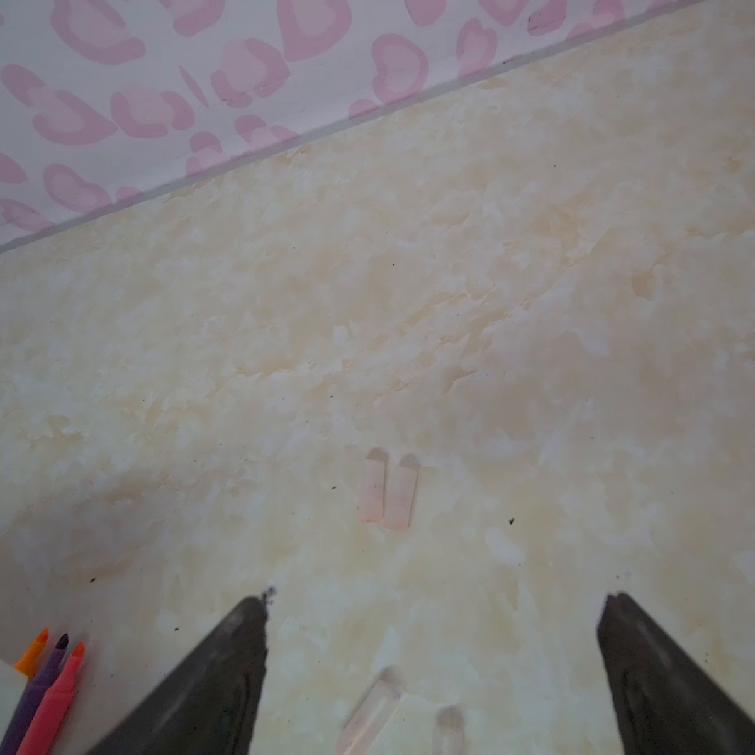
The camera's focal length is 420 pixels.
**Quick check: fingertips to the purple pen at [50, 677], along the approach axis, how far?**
0.106 metres

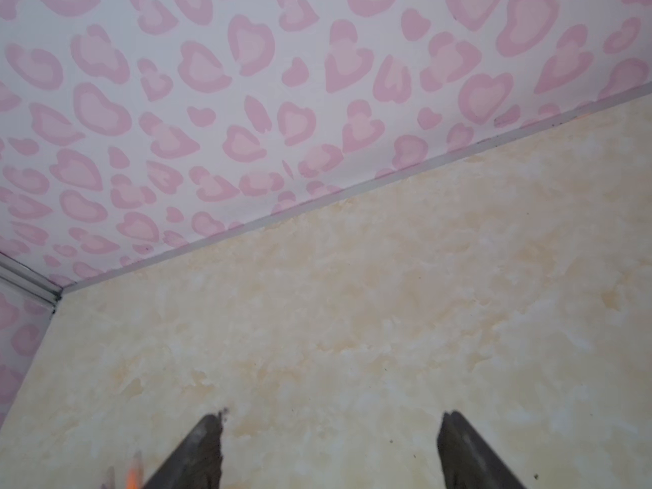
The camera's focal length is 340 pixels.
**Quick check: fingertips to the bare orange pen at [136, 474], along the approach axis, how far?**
0.186 metres

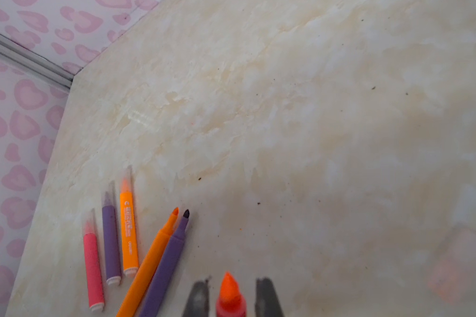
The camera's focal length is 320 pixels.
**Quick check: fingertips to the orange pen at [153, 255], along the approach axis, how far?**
0.168 metres

